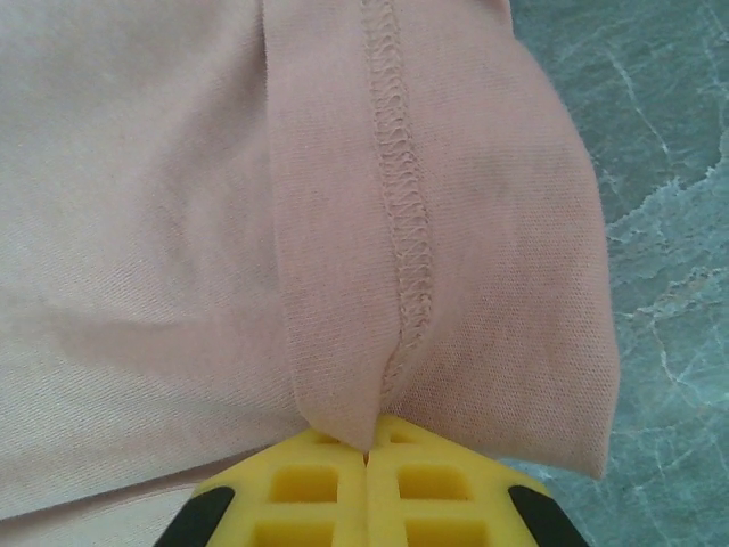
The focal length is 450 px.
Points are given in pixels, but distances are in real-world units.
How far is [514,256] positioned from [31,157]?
11.6 centimetres

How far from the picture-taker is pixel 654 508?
114 millimetres

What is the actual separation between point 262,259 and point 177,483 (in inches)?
2.51

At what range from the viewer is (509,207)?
89 mm

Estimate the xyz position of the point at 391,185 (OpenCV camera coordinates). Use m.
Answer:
(0.004, -0.016, 0.083)

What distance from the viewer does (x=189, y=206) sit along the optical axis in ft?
0.348

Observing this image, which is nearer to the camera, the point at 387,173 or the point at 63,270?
the point at 387,173

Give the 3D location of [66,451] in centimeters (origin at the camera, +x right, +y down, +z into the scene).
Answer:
(-7.5, 4.5, 10.9)

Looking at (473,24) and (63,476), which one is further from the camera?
(63,476)

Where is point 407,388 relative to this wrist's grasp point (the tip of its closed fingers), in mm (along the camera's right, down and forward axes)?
(8, -10, 1)

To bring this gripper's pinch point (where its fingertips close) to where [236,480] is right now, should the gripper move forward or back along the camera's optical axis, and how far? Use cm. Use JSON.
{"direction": "back", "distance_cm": 2.8}

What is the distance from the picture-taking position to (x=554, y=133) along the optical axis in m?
0.088

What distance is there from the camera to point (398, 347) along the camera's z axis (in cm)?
8.4

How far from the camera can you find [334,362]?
0.080 m

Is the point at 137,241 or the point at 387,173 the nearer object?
the point at 387,173

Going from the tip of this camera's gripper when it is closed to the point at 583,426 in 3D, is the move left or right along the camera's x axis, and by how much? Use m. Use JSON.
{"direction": "right", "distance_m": 0.042}

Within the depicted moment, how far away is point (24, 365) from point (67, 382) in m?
0.012

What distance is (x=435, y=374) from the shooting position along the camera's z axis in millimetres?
94

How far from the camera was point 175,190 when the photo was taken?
106 millimetres

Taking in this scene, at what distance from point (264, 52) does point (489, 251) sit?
0.066m

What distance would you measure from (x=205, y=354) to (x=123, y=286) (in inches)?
1.04

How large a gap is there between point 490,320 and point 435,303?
1.5 cm

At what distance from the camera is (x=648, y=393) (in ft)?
0.359

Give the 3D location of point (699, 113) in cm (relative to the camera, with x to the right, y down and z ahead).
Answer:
(7.4, -3.5, 9.9)

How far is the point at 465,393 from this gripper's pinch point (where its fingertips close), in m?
0.022
